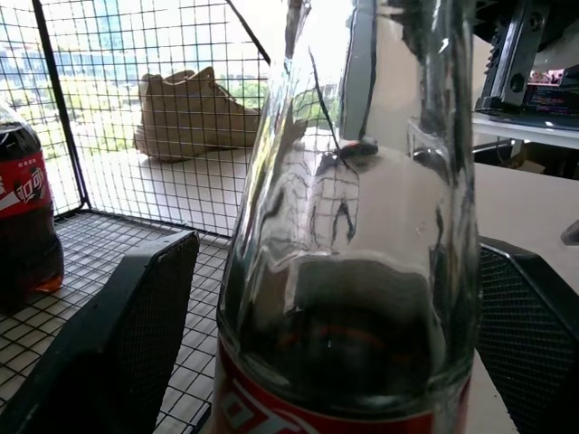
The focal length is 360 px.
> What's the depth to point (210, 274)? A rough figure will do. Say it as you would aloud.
Eleven inches.
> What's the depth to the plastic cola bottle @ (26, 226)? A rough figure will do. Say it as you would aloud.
Eight inches.
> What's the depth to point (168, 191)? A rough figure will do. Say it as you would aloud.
Seventeen inches.
